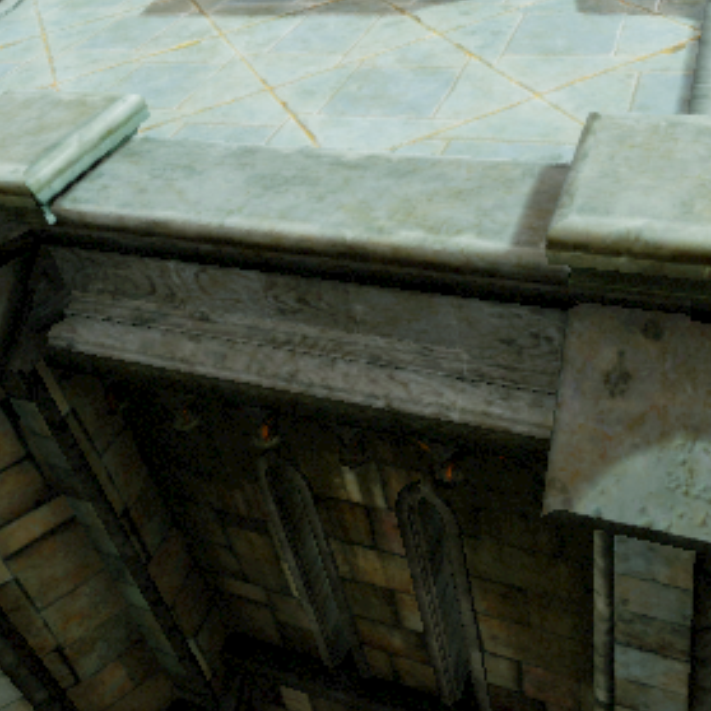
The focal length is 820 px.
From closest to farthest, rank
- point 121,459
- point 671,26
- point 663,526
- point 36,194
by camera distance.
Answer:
point 663,526 < point 36,194 < point 671,26 < point 121,459

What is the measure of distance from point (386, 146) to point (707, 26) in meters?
2.09

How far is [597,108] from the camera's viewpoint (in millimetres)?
4136

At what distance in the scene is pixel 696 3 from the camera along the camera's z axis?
4.88 metres

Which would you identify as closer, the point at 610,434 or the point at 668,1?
the point at 610,434

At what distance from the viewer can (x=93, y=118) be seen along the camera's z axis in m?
4.21

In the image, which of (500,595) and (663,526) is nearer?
(663,526)

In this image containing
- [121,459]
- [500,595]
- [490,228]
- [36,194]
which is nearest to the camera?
[490,228]

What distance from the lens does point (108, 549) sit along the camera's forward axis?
6163 millimetres

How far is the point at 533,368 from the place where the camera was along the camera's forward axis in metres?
3.71

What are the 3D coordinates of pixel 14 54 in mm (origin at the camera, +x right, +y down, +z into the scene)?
(-2723, -2412, 6324)

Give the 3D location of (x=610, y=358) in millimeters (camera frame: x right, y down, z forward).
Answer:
(995, -9, 3190)

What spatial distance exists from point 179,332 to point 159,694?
4099mm

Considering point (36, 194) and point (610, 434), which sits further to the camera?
point (36, 194)

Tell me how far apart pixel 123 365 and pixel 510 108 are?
8.39 feet

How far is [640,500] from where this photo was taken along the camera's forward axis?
310cm

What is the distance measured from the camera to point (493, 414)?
380 centimetres

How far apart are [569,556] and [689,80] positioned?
274cm

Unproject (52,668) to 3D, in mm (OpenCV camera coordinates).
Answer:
(-2151, 2137, 6678)

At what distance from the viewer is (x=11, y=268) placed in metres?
4.44

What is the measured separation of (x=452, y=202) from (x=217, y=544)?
387 centimetres

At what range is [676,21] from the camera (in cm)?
474

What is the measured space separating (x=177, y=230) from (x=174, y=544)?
3329 millimetres
